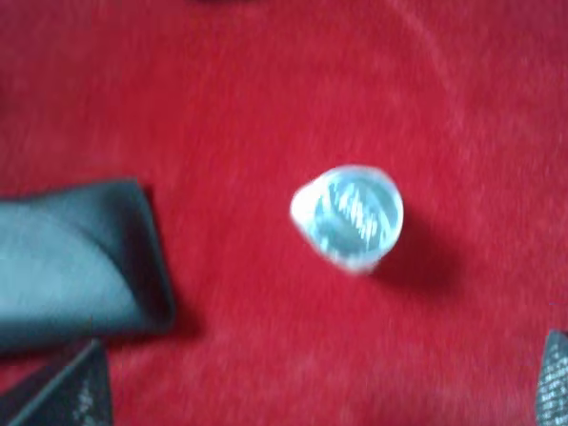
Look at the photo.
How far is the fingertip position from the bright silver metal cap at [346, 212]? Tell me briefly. It's 81 mm.
